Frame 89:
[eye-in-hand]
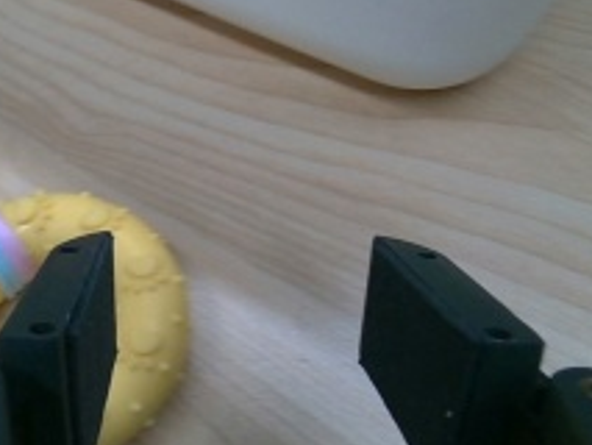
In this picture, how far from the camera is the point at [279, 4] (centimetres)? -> About 17.8 cm.
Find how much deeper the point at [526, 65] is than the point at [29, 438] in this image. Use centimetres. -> About 14.1 cm.
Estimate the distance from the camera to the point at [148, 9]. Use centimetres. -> About 21.4 cm.
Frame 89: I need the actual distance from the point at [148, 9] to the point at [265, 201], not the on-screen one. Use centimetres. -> About 9.1 cm.
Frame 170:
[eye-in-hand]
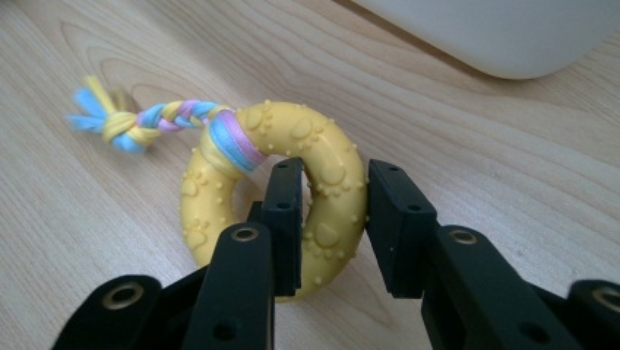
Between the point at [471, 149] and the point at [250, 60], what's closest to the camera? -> The point at [471, 149].
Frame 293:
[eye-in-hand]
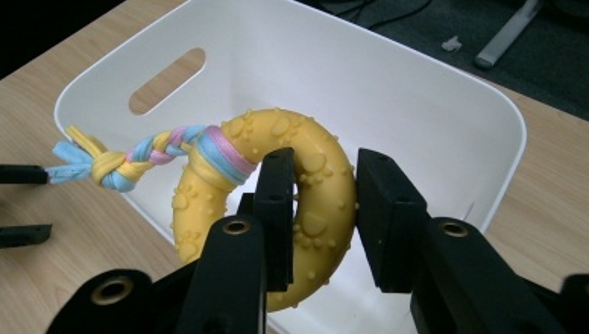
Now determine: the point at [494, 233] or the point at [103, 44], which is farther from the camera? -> The point at [103, 44].
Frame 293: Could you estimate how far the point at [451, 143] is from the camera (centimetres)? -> About 24.1 cm.
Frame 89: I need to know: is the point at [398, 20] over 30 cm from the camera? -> Nope.
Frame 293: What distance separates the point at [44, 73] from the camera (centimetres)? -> About 45.6 cm.
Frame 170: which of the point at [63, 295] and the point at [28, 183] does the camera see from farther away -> The point at [28, 183].
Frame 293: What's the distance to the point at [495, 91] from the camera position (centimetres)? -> About 19.1 cm.
